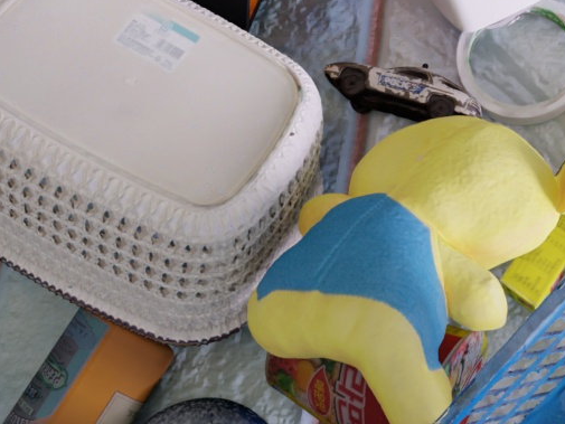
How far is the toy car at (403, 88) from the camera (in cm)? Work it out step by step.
Endpoints: (335, 89), (474, 98)
Actual size ≈ 9.5 cm
Size in pixels = √((474 - 335)² + (98 - 89)²) = 139 px
Focal length ≈ 1030 px
Depth = focal length · actual size / size in pixels = 1030 · 9.5 / 139 = 70.4 cm
